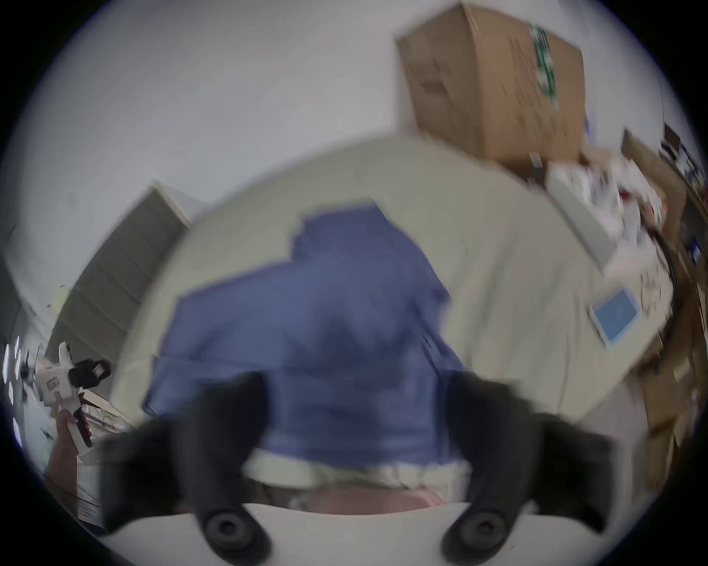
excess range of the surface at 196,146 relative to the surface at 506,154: 31.6 cm
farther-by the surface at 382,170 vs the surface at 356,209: 8.6 cm
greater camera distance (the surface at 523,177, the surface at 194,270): the surface at 194,270
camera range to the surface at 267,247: 45.0 cm
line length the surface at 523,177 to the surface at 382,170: 41.3 cm
